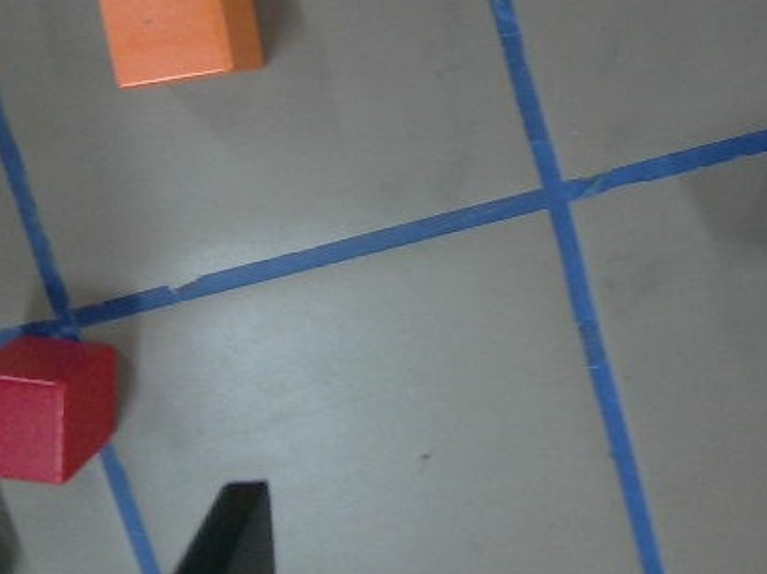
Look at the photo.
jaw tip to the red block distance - 29.6 cm
